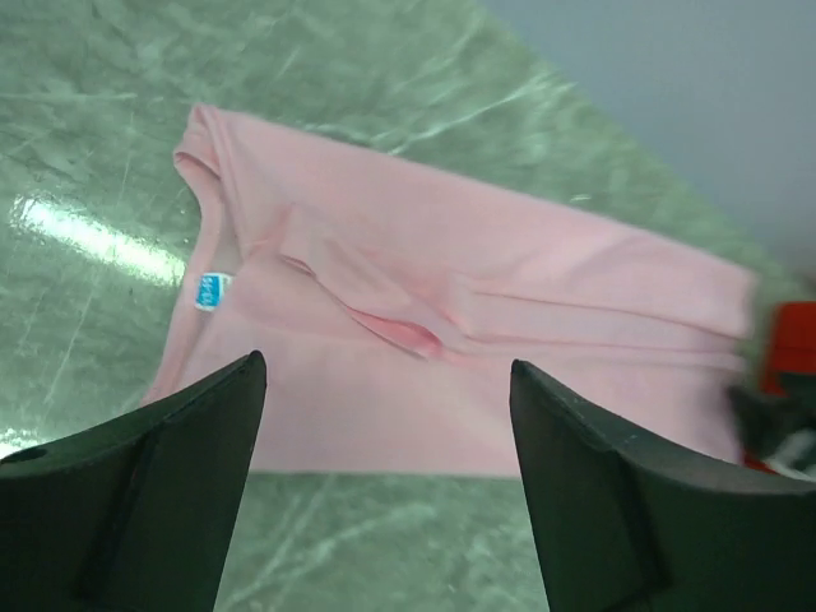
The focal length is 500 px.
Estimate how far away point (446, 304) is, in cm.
39.6
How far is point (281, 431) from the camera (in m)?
0.34
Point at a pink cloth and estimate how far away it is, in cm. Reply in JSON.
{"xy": [395, 281], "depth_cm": 37.5}
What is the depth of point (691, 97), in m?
0.42
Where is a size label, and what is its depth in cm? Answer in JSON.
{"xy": [213, 283], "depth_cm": 31.9}
